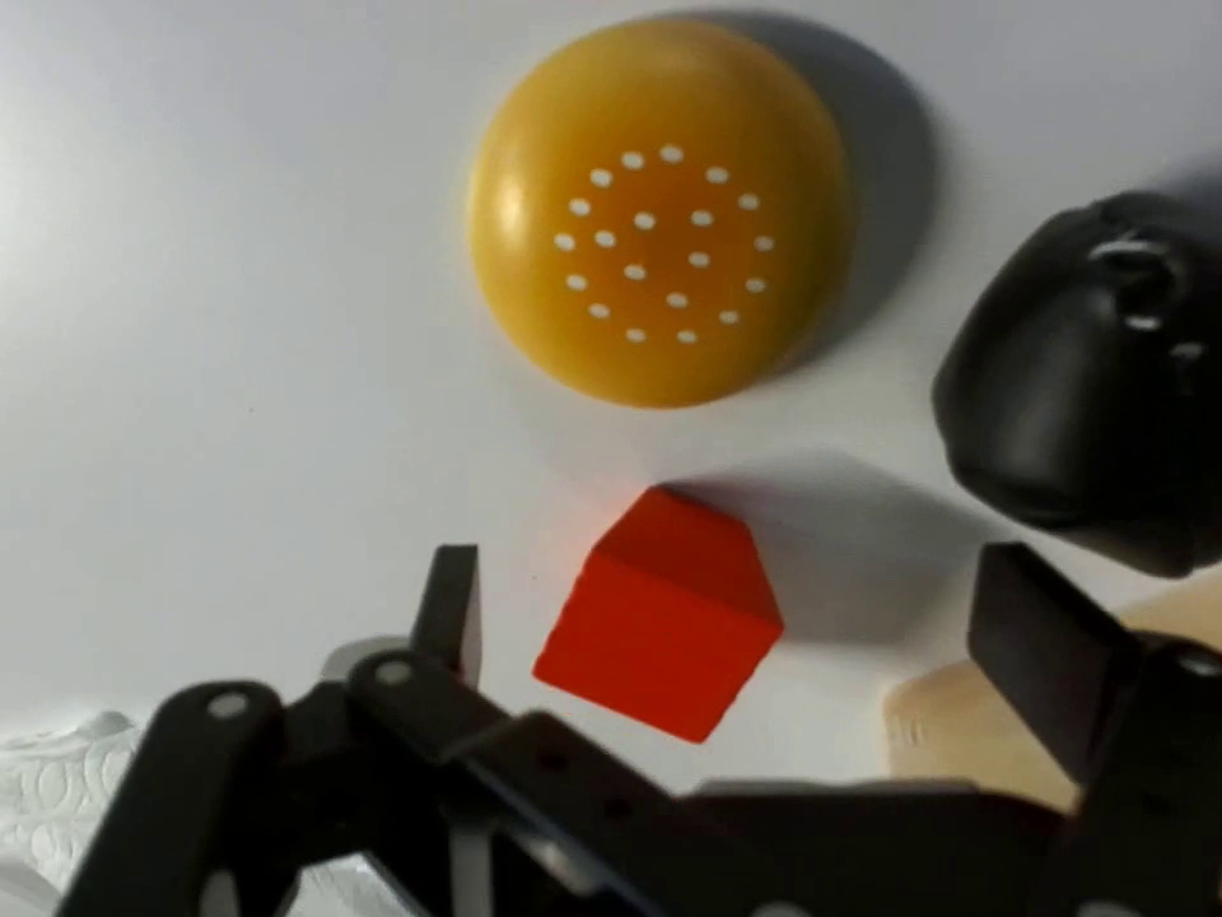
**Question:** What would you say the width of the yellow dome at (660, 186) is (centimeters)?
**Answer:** 6.7 cm

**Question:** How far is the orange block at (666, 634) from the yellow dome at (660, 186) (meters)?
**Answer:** 0.084 m

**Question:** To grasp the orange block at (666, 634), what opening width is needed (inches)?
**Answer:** 1.5 in

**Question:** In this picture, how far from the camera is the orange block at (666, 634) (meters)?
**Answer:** 0.181 m

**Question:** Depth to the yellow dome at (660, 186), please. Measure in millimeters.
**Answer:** 155 mm

